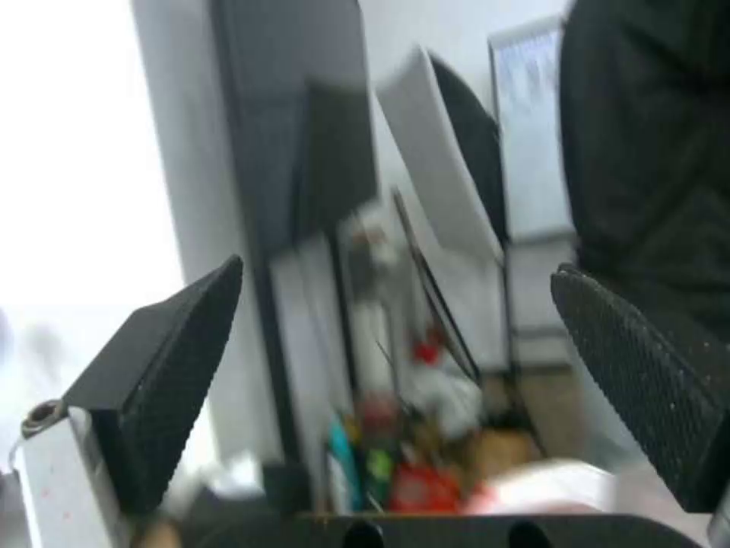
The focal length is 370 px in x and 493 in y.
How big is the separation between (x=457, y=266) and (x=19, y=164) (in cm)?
243.2

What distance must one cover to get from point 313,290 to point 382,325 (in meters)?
0.853

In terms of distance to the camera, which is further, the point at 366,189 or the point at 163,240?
the point at 366,189

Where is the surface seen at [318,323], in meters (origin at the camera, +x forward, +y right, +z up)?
(1.129, -0.149, -0.113)

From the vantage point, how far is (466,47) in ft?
8.367

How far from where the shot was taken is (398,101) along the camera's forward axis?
5.537ft

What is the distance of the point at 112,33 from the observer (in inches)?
25.65

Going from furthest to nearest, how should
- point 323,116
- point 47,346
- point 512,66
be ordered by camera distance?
point 512,66
point 323,116
point 47,346

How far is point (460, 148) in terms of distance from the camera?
1482mm

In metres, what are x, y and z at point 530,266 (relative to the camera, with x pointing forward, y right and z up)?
(2.651, 1.168, 0.040)

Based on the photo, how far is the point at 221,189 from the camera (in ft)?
2.717

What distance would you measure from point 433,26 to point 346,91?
1.647 metres

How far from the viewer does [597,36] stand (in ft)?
2.381

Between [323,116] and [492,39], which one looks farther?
[492,39]

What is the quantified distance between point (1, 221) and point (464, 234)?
149.5 cm

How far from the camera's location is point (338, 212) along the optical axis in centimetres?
113.6

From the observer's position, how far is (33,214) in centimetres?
74.4

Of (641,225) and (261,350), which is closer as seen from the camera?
(641,225)

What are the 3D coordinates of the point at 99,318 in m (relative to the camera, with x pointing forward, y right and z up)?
(0.766, -0.559, -0.071)

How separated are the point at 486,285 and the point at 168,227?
2.350m

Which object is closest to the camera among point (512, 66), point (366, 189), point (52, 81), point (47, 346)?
point (52, 81)

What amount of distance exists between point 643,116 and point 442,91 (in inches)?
33.91

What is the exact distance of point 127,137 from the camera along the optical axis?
2.218ft
